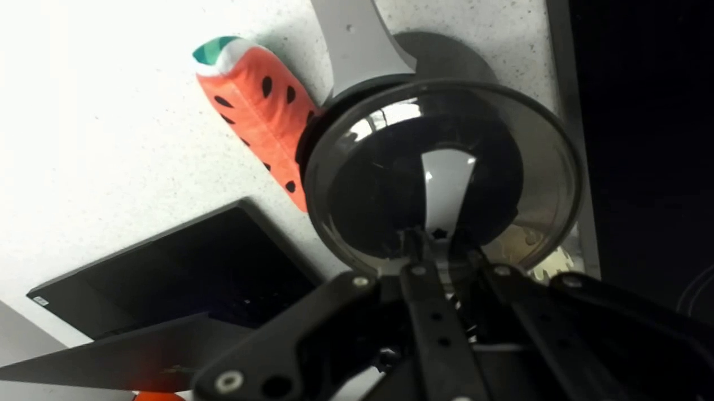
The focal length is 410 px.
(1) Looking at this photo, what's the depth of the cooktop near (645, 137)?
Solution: 25.4 centimeters.
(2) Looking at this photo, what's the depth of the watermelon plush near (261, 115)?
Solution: 22.9 centimeters.
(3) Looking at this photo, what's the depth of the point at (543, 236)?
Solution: 18.1 centimeters.
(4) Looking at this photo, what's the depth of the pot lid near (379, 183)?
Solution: 16.9 centimeters.
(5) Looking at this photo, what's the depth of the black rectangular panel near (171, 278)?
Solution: 41.9 centimeters.
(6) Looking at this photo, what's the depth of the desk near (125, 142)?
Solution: 33.2 centimeters.
